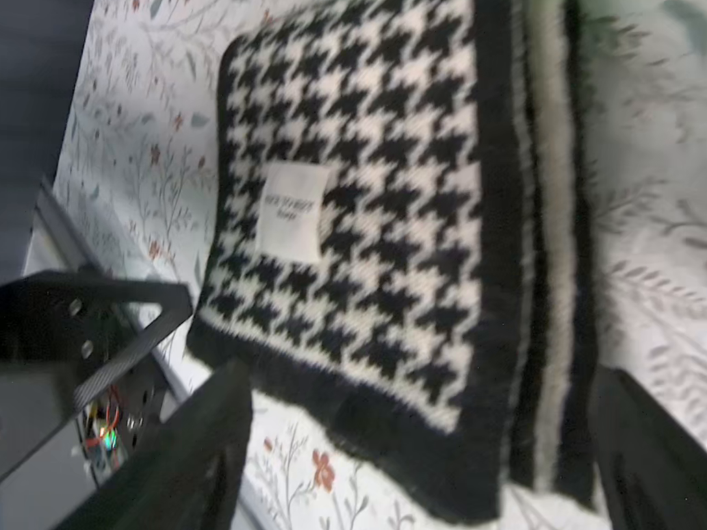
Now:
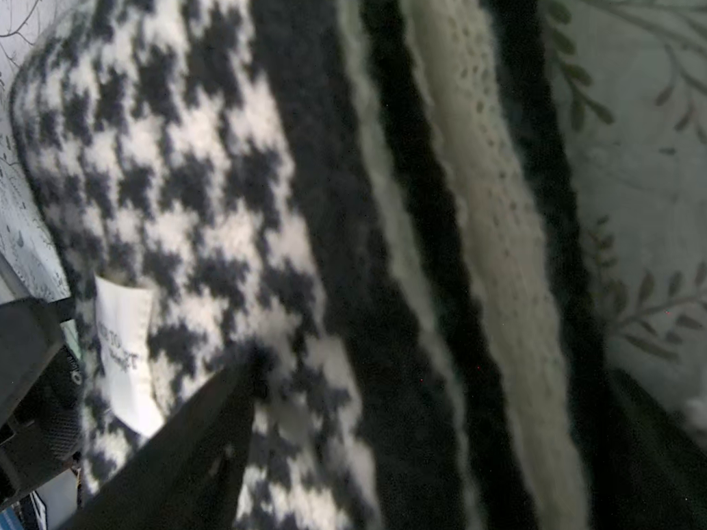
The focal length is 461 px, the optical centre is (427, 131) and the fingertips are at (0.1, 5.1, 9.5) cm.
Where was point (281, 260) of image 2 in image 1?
[448, 131]
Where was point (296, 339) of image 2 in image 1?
[440, 177]
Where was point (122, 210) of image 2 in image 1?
[329, 118]
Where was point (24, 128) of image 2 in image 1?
[243, 74]
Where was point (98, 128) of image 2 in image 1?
[330, 70]
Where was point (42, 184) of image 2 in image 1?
[240, 112]
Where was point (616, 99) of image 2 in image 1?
[607, 101]
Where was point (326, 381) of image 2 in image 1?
[455, 193]
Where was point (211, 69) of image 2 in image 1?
[437, 40]
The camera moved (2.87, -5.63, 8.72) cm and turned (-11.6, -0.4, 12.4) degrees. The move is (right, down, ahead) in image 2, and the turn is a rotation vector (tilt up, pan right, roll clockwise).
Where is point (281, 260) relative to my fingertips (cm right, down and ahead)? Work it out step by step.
In image 1: (448, 131)
Lens distortion: small
Without the rotation = (448, 131) rotated by (11.6, 0.4, -12.4) degrees = (441, 32)
Shift in y = 32 - 260 = -228 px
Pixels from centre = 32 - 131 = -99 px
Depth = (focal length * move down - pixels from centre * move ahead) / shift = (461 * (-5.63) - (-99) * 8.72) / (-228) = (-2595.43 - (-863.28)) / (-228) = -1732.15 / (-228) = 7.6 cm
Right of the camera = (x - centre x) * depth / focal length = (281 - 427) * 7.6 / 461 = -2.4 cm
Down from the camera = (y - centre y) * depth / focal length = (260 - 131) * 7.6 / 461 = 2.1 cm
Offset = (right, down, depth) - fingertips = (-2.4, 2.1, 7.6) - (0.1, 5.1, 9.5) = (-2.5, -3.0, -1.9) cm
Between the fingers? no
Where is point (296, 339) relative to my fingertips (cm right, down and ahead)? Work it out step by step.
In image 1: (440, 177)
Lens distortion: small
Without the rotation = (440, 177) rotated by (11.6, 0.4, -12.4) degrees = (443, 80)
Shift in y = 80 - 339 = -259 px
Pixels from centre = 80 - 131 = -51 px
Depth = (focal length * move down - pixels from centre * move ahead) / shift = (461 * (-5.63) - (-51) * 8.72) / (-259) = (-2595.43 - (-444.72)) / (-259) = -2150.71 / (-259) = 8.3 cm
Right of the camera ~ -2.4 cm
Down from the camera ~ 3.5 cm
Offset = (right, down, depth) - fingertips = (-2.4, 3.5, 8.3) - (0.1, 5.1, 9.5) = (-2.5, -1.6, -1.2) cm
Between the fingers? no
